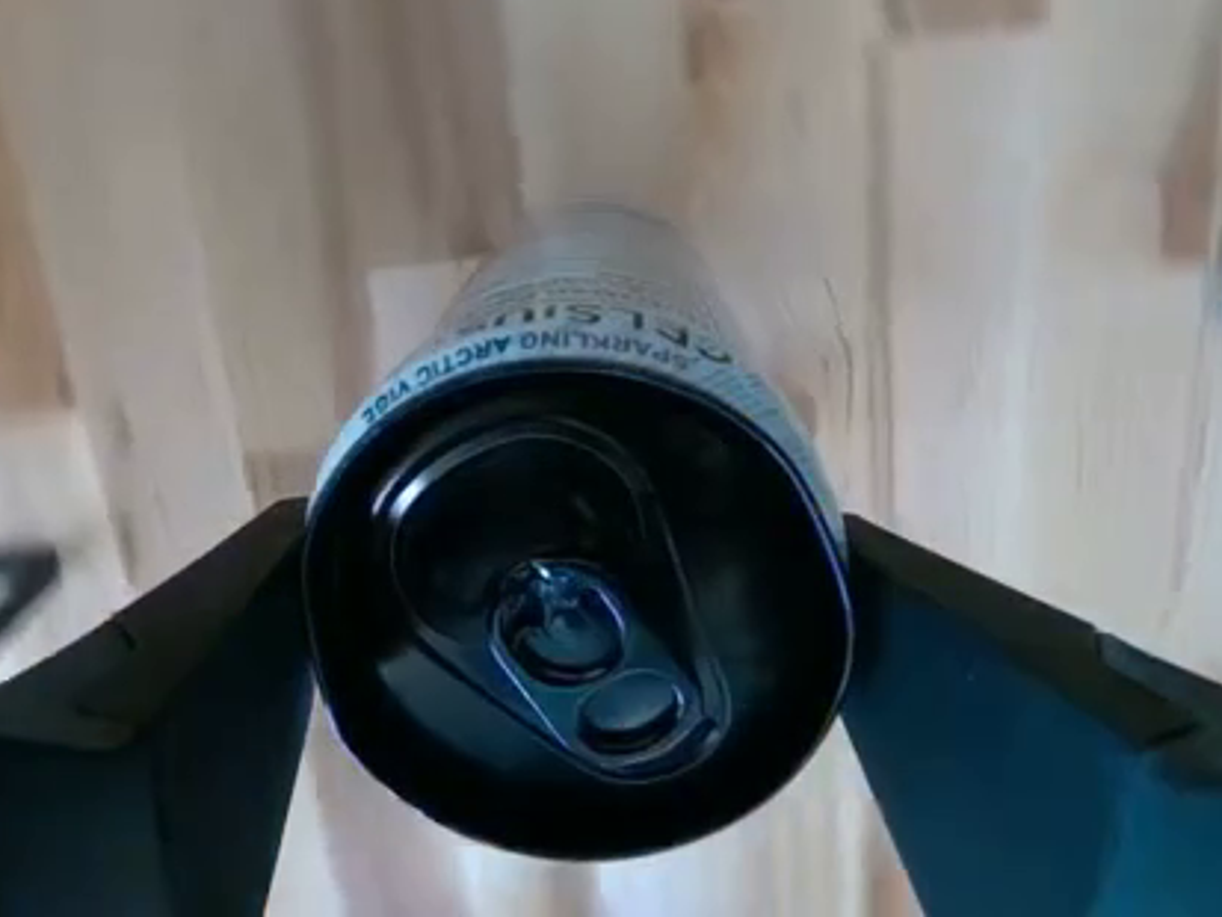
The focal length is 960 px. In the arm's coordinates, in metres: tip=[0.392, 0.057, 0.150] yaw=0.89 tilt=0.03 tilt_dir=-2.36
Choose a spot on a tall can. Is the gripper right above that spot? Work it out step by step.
Tall can: pixel (578, 554)
Spot straight below the gripper: (594, 545)
Gap right in the image ≈ -0.003 m
Gap up in the image ≈ 0.008 m
Image right, in the arm's axes = (cos(yaw), sin(yaw)) = (cos(0.89), sin(0.89)) = (0.629, 0.777)
Image up, in the arm's axes = (-sin(yaw), cos(yaw)) = (-0.777, 0.629)
Move = gap right * image right + gap up * image up = -0.003 * (0.629, 0.777) + 0.008 * (-0.777, 0.629) = (-0.008, 0.003) m
Goal = tip + move = (0.392, 0.057) + (-0.008, 0.003) = (0.384, 0.060) m
Length of the move = sqrt((-0.008)^2 + 0.003^2) = 0.009 m
Lined up (within 0.02 m)? 0.009 < 0.02, so yes
